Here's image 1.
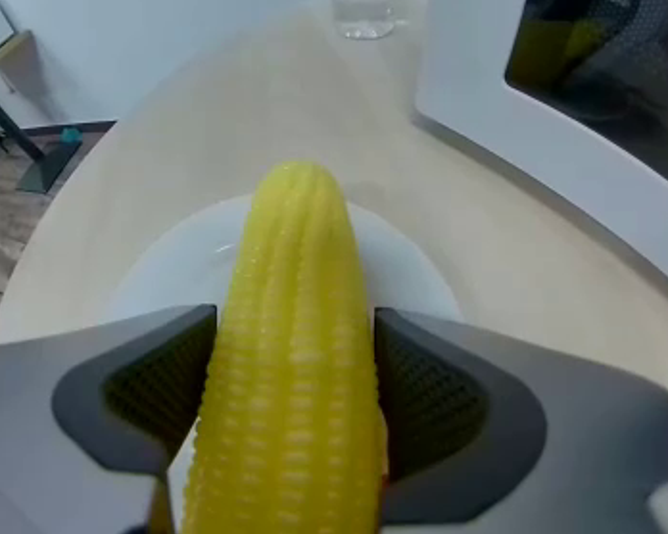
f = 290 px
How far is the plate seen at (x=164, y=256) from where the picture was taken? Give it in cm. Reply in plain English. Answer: 13.1 centimetres or so.
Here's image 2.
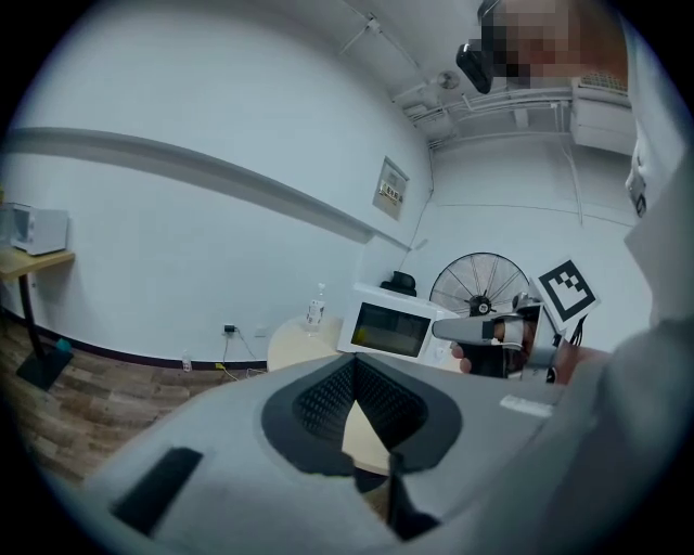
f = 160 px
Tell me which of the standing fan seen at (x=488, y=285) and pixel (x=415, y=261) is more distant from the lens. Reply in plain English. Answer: The farther one is pixel (x=415, y=261).
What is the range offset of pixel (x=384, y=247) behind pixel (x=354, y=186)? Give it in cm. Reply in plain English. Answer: Estimated 46.0 centimetres.
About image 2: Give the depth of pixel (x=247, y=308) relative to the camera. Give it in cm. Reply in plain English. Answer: 108.9 centimetres or so.
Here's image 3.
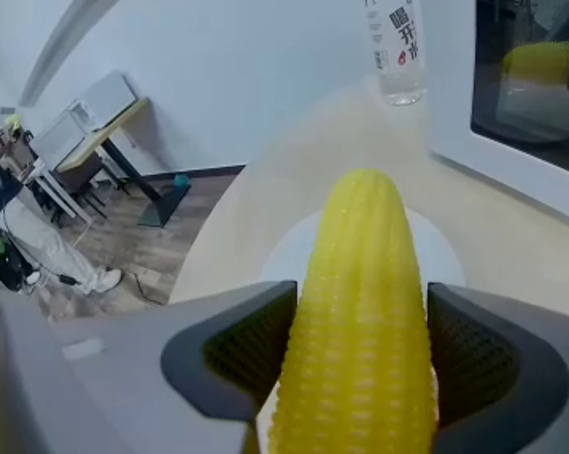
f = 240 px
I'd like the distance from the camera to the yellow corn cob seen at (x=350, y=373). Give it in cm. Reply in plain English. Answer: The camera is 7.7 centimetres from the yellow corn cob seen at (x=350, y=373).
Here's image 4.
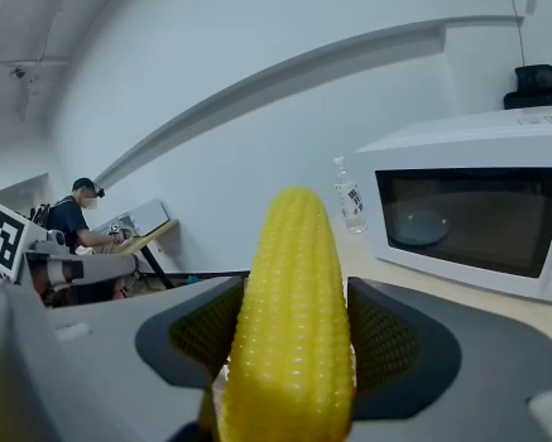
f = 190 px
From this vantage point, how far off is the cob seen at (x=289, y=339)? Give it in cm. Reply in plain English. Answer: Depth: 6.6 centimetres.
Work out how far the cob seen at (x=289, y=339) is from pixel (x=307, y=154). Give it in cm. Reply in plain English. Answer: Looks like 117.4 centimetres.
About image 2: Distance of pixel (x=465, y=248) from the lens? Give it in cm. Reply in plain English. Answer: It's about 157.7 centimetres away.
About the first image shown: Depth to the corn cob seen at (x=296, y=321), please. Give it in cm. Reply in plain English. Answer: Estimated at 9.9 centimetres.
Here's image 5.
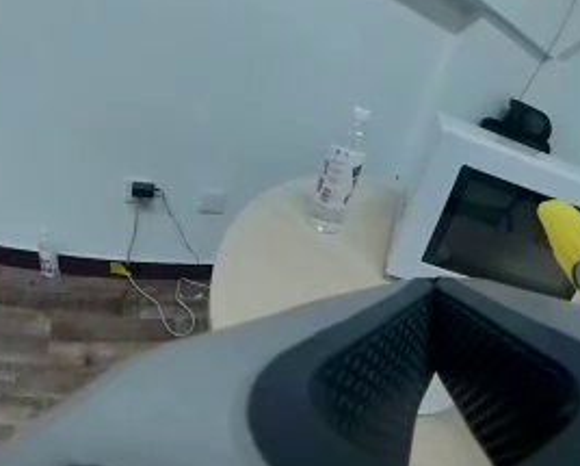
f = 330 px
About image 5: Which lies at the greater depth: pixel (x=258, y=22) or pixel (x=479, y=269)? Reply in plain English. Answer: I think pixel (x=258, y=22).
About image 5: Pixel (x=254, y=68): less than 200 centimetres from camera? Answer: Yes.
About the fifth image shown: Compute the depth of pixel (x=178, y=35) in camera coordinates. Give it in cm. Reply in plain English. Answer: Somewhere near 91.9 centimetres.
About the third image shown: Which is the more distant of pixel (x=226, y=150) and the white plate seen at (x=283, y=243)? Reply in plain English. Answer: The more distant is pixel (x=226, y=150).
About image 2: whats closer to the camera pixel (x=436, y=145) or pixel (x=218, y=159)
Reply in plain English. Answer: Pretty sure it's pixel (x=218, y=159).
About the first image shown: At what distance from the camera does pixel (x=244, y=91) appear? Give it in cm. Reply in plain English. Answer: It's 19.3 centimetres away.
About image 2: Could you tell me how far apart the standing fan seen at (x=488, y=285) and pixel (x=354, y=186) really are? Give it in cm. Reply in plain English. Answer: Just about 129.7 centimetres.
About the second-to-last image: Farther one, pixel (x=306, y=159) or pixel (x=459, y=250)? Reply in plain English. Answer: My answer is pixel (x=306, y=159).
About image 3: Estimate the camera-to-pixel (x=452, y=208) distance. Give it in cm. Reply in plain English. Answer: Maybe 17.0 centimetres.
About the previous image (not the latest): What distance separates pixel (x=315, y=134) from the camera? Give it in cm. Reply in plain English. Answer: Close to 105.8 centimetres.
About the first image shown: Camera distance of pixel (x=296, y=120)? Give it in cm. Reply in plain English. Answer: That's 17.6 centimetres.
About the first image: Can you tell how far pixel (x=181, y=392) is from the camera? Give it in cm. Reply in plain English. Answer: It's 9.4 centimetres away.
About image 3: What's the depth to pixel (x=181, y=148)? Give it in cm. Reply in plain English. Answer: It's 174.1 centimetres away.
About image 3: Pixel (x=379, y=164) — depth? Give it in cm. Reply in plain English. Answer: 23.7 centimetres or so.
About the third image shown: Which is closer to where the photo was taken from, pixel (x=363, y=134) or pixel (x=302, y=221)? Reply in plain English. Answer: It looks like pixel (x=302, y=221) is nearer.
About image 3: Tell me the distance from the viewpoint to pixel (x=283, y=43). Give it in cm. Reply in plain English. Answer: About 86.4 centimetres from the camera.
